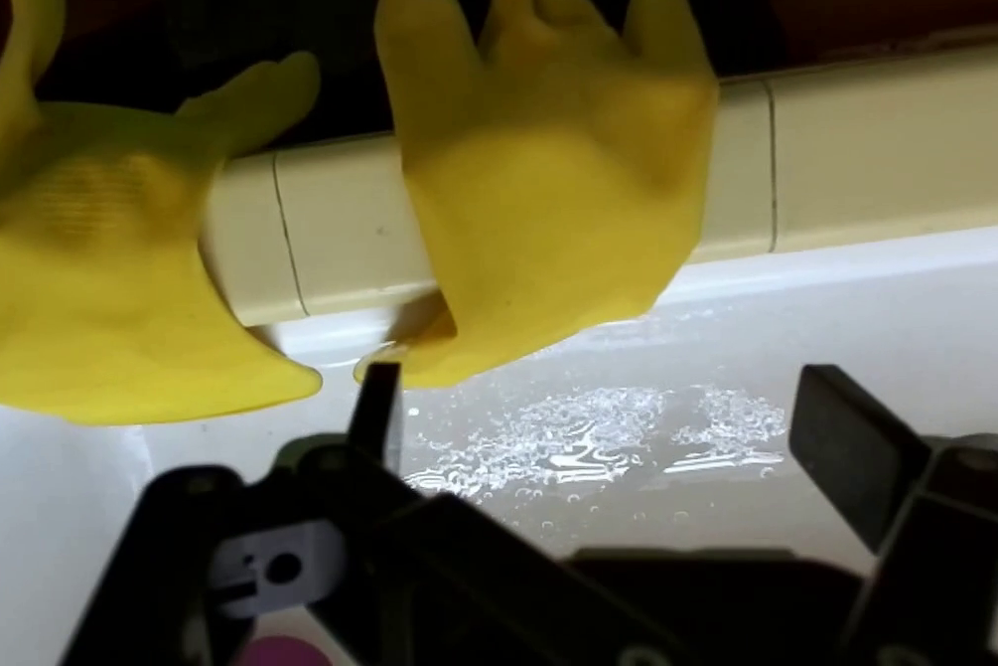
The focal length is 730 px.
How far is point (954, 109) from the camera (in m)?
0.22
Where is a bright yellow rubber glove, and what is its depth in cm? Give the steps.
Location: (555, 117)
Endpoints: (403, 168), (706, 169)
Span in the image = √((706 - 403)² + (169 - 168)²) = 303 px
True span ≈ 8.8 cm
Depth = focal length × true span / span in the image = 730 × 8.8 / 303 = 21.2 cm
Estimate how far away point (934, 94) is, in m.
0.22
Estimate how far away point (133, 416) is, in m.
0.32
